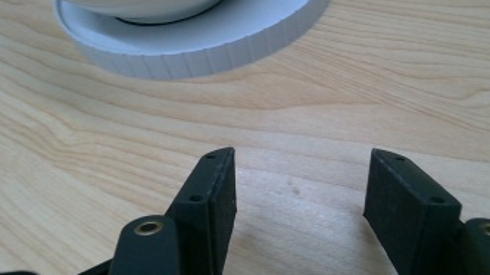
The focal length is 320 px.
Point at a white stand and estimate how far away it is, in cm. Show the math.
Position in the image: (212, 41)
Edges: (74, 41), (311, 26)
Size in the image = sqrt((311 - 74)^2 + (41 - 26)^2) = 237 px
Actual size ≈ 12.2 cm
Depth = focal length * actual size / size in the image = 320 * 12.2 / 237 = 16.5 cm
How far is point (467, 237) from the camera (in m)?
0.065
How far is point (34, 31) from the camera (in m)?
0.195
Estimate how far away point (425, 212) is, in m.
0.068
